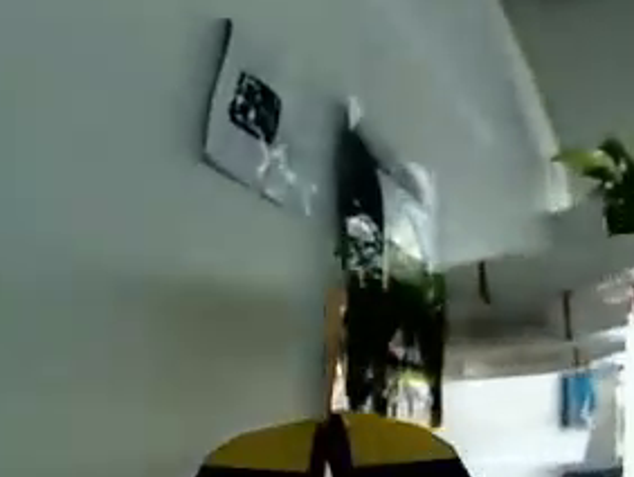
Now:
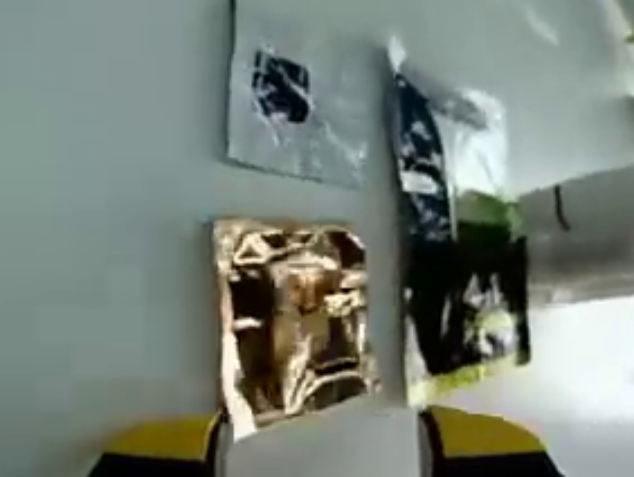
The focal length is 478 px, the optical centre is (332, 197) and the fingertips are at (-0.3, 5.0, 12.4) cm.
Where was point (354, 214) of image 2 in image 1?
[302, 243]
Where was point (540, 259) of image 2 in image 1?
[458, 330]
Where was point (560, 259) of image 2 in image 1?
[478, 330]
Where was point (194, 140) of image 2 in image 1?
[174, 143]
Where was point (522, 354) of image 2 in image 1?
[434, 416]
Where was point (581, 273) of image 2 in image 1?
[496, 343]
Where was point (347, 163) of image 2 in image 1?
[301, 194]
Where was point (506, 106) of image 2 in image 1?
[439, 192]
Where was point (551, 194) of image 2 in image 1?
[476, 268]
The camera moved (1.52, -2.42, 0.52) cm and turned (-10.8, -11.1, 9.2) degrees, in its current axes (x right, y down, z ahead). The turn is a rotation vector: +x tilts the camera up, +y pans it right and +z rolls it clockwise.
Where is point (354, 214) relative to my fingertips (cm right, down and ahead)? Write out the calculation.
Same point in image 1: (302, 243)
Lens distortion: small
Without the rotation = (302, 243) rotated by (10.8, 11.1, -9.2) degrees = (395, 149)
Parallax in y = 149 − 214 = -65 px
Pixels from centre = 149 − 197 = -48 px
Depth = (focal length × move down − pixels from centre × move ahead) / parallax = (478 × (-2.42) − (-48) × 0.52) / (-65) = (-1156.76 − (-24.96)) / (-65) = -1131.8 / (-65) = 17.4 cm
Right of the camera = (x − centre x) × depth / focal length = (354 − 332) × 17.4 / 478 = 0.8 cm
Down from the camera = (y − centre y) × depth / focal length = (214 − 197) × 17.4 / 478 = 0.6 cm
Offset = (right, down, depth) − fingertips = (0.8, 0.6, 17.4) − (-0.3, 5.0, 12.4) = (1.1, -4.4, 5.0) cm
Is that point where the fingertips would close? no
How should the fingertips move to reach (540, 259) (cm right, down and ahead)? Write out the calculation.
Same point in image 1: (458, 330)
Lens distortion: noticeable, but triangulation still works here
Without the rotation = (458, 330) rotated by (10.8, 11.1, -9.2) degrees = (572, 213)
Parallax in y = 213 − 259 = -46 px
Pixels from centre = 213 − 197 = 16 px
Depth = (focal length × move down − pixels from centre × move ahead) / parallax = (478 × (-2.42) − 16 × 0.52) / (-46) = (-1156.76 − 8.32) / (-46) = -1165.08 / (-46) = 25.3 cm
Right of the camera ≈ 11.9 cm
Down from the camera ≈ 3.5 cm
Offset = (right, down, depth) − fingertips = (11.9, 3.5, 25.3) − (-0.3, 5.0, 12.4) = (12.2, -1.5, 12.9) cm
Is that point where the fingertips would close? no
